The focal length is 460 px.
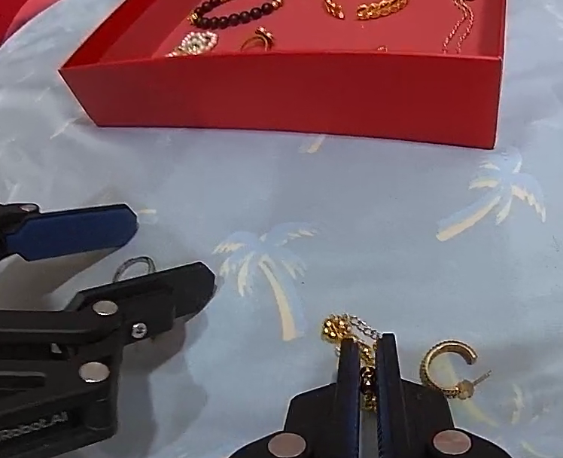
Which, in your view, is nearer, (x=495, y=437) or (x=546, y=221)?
(x=495, y=437)

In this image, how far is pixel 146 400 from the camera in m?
0.15

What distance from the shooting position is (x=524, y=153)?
0.18 m

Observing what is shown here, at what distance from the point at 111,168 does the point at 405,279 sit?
17.0cm

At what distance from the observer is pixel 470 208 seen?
16.6 cm

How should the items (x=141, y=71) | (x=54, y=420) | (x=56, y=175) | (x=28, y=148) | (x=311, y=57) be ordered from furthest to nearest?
1. (x=28, y=148)
2. (x=56, y=175)
3. (x=141, y=71)
4. (x=311, y=57)
5. (x=54, y=420)

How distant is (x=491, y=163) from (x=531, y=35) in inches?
4.68

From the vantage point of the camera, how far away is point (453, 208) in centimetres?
16.8

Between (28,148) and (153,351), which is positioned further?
(28,148)

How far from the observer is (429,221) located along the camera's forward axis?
0.548ft

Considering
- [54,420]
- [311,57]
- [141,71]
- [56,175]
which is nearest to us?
[54,420]

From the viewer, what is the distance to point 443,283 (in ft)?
0.49

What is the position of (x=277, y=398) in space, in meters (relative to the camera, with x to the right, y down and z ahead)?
(-0.002, 0.052, 0.137)

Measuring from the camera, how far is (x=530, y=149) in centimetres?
17.8

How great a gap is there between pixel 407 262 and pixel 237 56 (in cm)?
11.2

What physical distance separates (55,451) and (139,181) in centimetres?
15.5

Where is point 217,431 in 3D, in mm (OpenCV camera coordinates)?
(-22, 62, 134)

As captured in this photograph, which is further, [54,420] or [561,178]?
[561,178]

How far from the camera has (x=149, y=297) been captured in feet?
0.45

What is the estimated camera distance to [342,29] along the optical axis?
0.27 meters

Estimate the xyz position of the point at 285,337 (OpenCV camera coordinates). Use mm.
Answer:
(1, 36, 151)

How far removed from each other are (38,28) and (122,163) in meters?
0.38

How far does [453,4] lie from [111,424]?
28.2 cm
